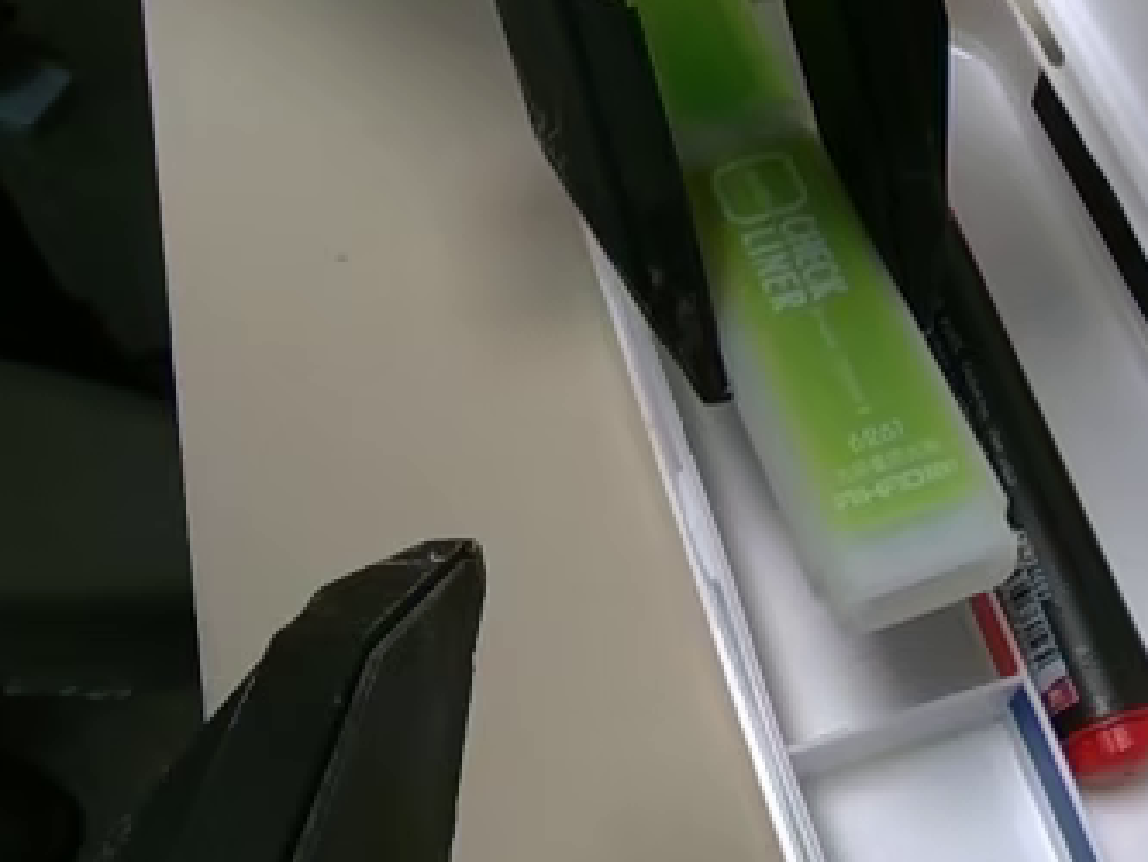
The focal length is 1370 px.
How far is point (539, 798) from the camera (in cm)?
19.7
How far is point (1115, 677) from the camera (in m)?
0.188
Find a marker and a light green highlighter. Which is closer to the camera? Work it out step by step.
Marker: pixel (1063, 605), depth ~ 19.4 cm
Light green highlighter: pixel (880, 477), depth ~ 16.1 cm
Depths: 16.1 < 19.4
Answer: light green highlighter
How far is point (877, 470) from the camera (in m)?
0.161
